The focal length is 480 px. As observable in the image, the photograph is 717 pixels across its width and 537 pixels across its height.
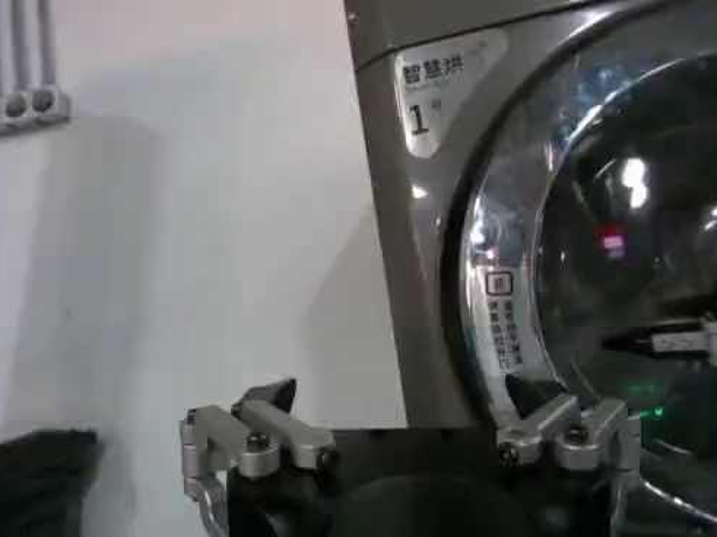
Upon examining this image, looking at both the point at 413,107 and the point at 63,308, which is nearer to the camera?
the point at 413,107

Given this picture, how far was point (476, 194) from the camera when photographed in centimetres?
46.5

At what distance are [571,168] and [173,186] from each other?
1207 mm

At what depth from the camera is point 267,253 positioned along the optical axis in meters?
1.335

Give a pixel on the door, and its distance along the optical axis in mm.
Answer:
[676, 219], 478 mm

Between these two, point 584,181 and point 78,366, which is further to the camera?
point 78,366

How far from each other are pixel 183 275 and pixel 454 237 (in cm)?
106.6

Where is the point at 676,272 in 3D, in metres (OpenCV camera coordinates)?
(0.326, 0.004, 0.473)

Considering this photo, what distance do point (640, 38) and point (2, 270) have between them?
66.66 inches

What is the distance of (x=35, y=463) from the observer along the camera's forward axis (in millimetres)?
1176

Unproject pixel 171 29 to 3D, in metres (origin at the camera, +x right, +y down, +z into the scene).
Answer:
(-0.556, -0.713, 1.471)

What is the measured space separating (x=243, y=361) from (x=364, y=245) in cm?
45.0

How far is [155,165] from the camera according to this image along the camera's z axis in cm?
143.0

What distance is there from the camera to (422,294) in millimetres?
503

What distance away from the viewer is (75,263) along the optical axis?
143.7cm

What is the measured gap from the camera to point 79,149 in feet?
4.866

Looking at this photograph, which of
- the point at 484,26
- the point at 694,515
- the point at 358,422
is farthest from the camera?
the point at 358,422

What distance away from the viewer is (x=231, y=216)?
53.81 inches
